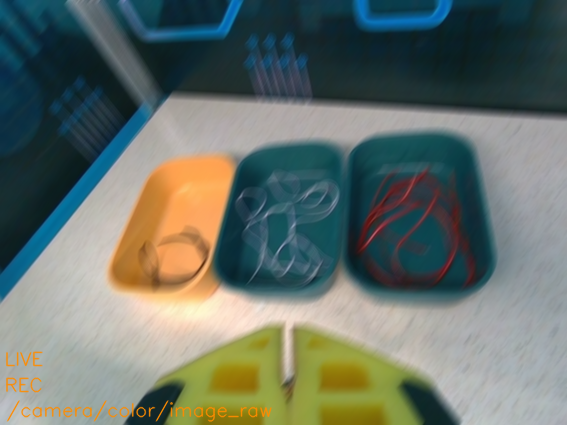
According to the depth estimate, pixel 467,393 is 0.357 m from the camera.
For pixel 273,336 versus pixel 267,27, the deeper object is pixel 267,27.
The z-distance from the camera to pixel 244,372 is 0.072 m.
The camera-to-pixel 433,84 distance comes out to 0.572 m.
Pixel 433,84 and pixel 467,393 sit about 0.460 m from each other.
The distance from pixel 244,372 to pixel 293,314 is 0.393 m.
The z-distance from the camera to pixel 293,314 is 0.452 m.
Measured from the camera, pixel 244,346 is 0.078 m away.
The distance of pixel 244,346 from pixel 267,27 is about 0.638 m.
